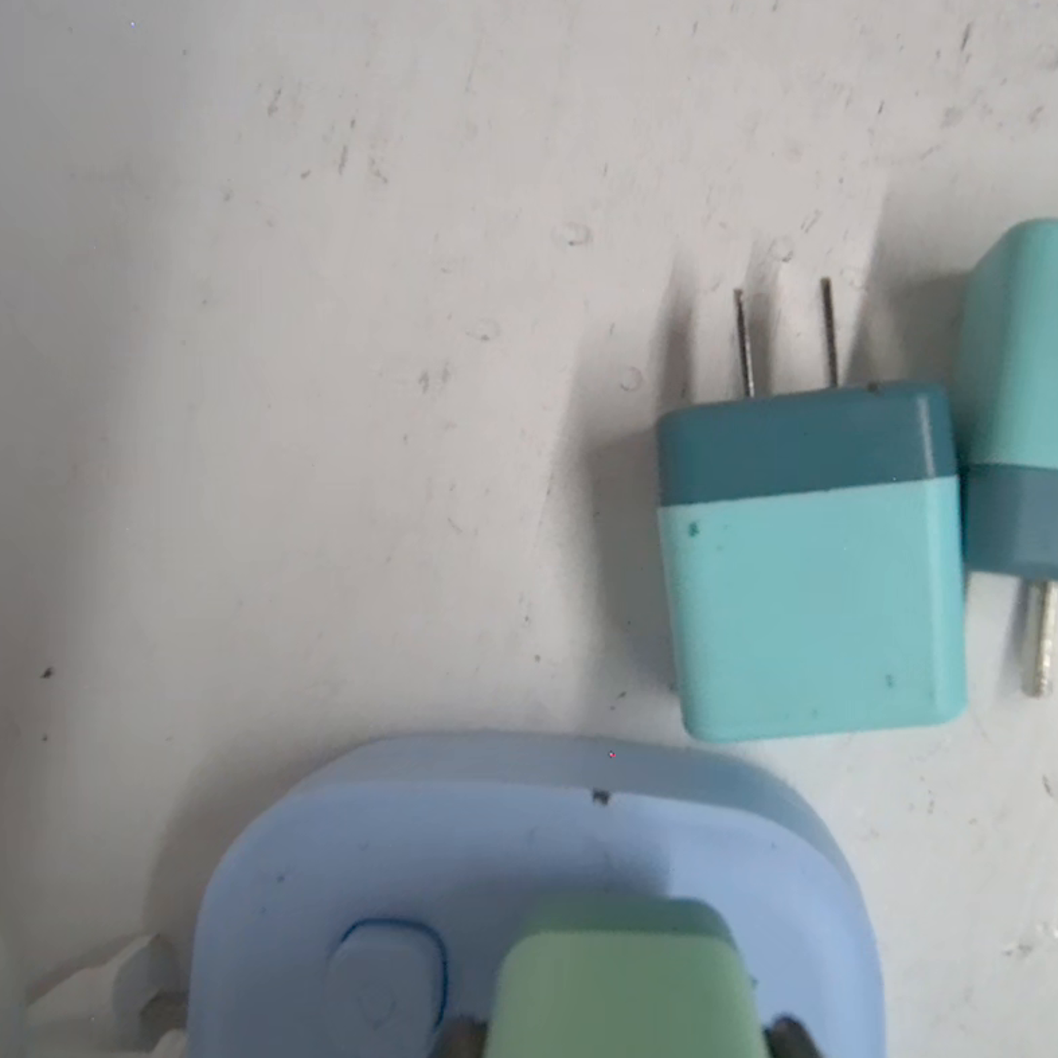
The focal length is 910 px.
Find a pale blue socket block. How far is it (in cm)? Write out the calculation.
Pixel: (819, 585)
Opposite edges: (673, 628), (963, 597)
Apparent size = √((963 − 673)² + (628 − 597)²) = 292 px
Real size ≈ 3.9 cm
Distance = focal length × real size ÷ apparent size = 910 × 3.9 ÷ 292 = 12.2 cm
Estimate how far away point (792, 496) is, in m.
0.123
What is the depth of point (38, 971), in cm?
16.5
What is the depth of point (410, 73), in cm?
15.4
